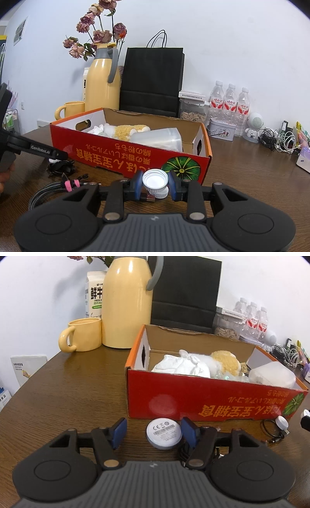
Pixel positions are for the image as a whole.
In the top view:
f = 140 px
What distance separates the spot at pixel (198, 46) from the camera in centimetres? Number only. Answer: 54.0
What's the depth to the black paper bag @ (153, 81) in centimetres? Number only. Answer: 54.6
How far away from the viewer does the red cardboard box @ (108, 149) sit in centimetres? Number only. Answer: 22.7
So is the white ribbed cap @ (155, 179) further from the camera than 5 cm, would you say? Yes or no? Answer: Yes.
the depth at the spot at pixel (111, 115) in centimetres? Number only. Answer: 45.8
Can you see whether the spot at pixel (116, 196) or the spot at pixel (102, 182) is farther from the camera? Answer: spot at pixel (102, 182)
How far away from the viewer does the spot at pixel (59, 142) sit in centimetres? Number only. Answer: 26.0
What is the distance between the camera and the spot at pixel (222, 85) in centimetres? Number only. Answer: 54.2
